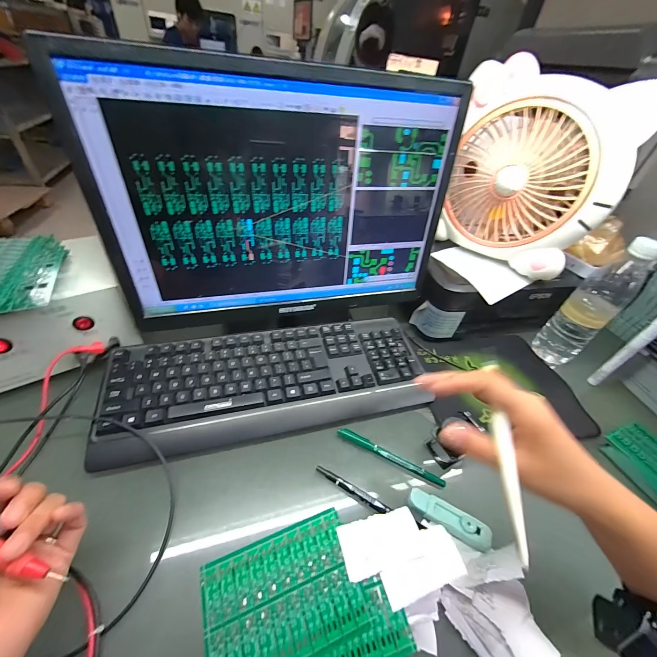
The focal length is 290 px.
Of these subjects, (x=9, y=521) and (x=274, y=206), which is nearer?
(x=9, y=521)

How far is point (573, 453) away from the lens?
211 millimetres

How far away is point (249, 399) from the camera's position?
1.226 ft

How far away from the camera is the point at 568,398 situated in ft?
1.511

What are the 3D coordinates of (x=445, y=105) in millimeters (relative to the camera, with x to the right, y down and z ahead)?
(142, -271, 352)

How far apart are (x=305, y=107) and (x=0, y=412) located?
535 mm

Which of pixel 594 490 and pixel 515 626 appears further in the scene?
pixel 515 626

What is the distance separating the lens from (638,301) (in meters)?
0.565

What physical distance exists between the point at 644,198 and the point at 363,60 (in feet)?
4.767

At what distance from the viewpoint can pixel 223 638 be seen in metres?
0.179

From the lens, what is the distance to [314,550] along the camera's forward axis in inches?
8.19

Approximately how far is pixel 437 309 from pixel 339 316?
18.6 cm

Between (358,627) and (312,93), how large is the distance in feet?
1.490

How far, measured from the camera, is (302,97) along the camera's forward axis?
11.99 inches

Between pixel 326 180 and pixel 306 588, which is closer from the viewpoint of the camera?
pixel 306 588

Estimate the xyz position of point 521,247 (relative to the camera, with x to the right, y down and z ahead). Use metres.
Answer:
(0.312, -0.131, 0.469)

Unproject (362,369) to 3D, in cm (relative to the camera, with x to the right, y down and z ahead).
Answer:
(5.1, 6.1, 43.0)

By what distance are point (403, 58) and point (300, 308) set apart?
243.7 centimetres

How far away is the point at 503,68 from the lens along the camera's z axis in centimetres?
39.2

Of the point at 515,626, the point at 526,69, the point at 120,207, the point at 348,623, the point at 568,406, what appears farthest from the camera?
the point at 568,406

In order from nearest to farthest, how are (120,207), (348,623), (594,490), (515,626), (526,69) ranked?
(348,623)
(594,490)
(515,626)
(120,207)
(526,69)

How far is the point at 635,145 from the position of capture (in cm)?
36.5

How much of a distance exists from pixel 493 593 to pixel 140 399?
1.380 ft
